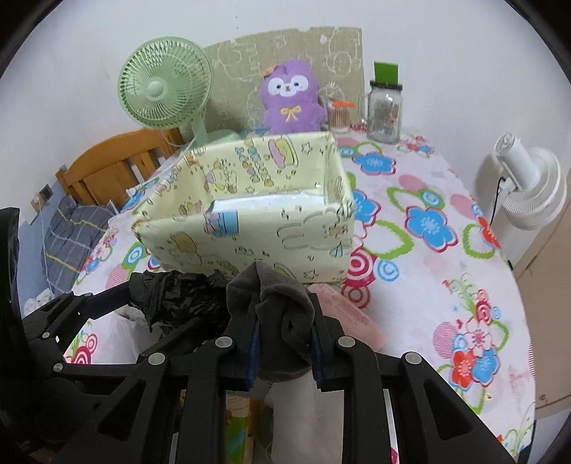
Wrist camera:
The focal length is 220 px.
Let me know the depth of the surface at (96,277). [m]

0.273 m

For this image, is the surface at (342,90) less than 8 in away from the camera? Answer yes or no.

No

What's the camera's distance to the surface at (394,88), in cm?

31.6 cm

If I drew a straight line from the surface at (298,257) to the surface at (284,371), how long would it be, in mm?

98 mm

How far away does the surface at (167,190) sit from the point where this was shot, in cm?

22.0 cm

